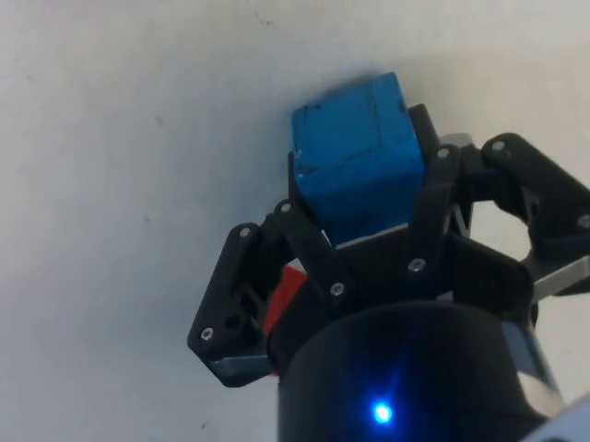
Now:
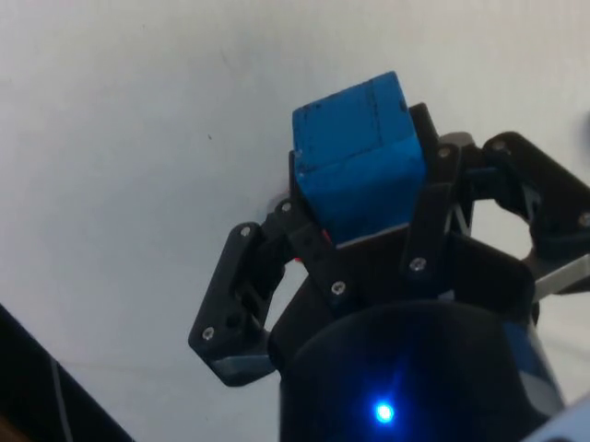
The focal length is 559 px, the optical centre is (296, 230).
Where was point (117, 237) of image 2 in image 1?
[32, 340]
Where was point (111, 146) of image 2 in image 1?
[4, 234]
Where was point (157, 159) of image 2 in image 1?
[73, 248]
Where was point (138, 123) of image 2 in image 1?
[40, 204]
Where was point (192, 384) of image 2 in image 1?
out of view
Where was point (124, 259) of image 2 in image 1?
[47, 364]
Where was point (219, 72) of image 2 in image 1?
[153, 133]
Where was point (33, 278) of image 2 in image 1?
out of view
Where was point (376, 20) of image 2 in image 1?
[388, 55]
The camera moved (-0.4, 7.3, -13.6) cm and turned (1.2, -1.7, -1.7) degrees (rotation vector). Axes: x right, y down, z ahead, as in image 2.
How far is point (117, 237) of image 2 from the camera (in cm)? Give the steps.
Same point in image 1: (32, 340)
Lens distortion: small
Without the rotation = (32, 340) rotated by (-1.2, 1.7, 1.7) degrees = (48, 343)
Parallax in y = 343 − 237 = 106 px
Pixels from centre = 343 − 230 = 113 px
Depth = (focal length × move down − pixels from centre × move ahead) / parallax = (559 × 7.3 − 113 × (-13.6)) / 106 = (4080.7 − (-1536.8)) / 106 = 5617.5 / 106 = 53.0 cm
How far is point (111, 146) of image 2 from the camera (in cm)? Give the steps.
Same point in image 1: (4, 234)
Lens distortion: small
Without the rotation = (4, 234) rotated by (-1.2, 1.7, 1.7) degrees = (25, 237)
Parallax in y = 237 − 146 = 91 px
Pixels from centre = 237 − 230 = 7 px
Depth = (focal length × move down − pixels from centre × move ahead) / parallax = (559 × 7.3 − 7 × (-13.6)) / 91 = (4080.7 − (-95.2)) / 91 = 4175.9 / 91 = 45.9 cm
